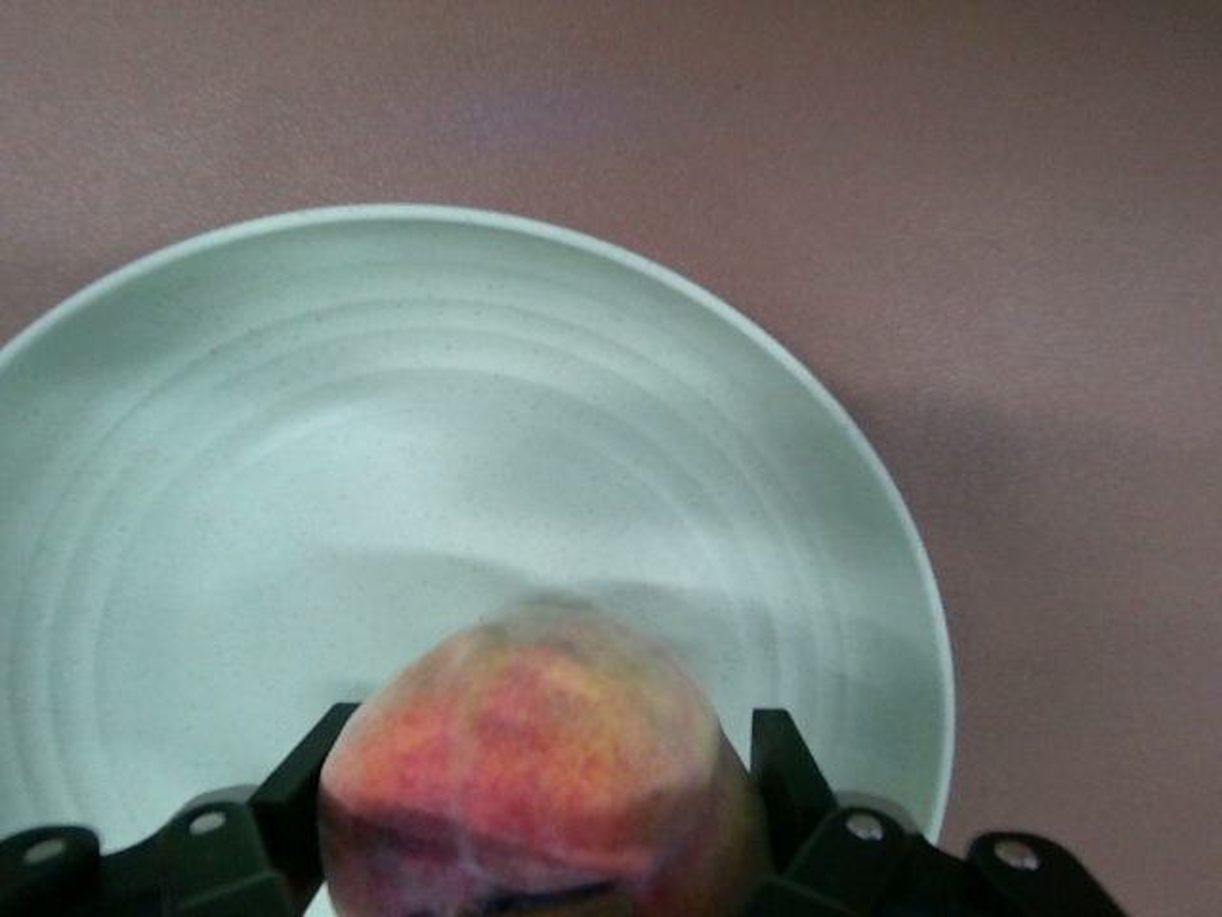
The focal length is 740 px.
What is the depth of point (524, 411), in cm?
16.4
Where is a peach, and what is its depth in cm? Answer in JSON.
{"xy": [545, 763], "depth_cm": 10.7}
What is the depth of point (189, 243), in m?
0.130
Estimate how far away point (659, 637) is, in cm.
17.6
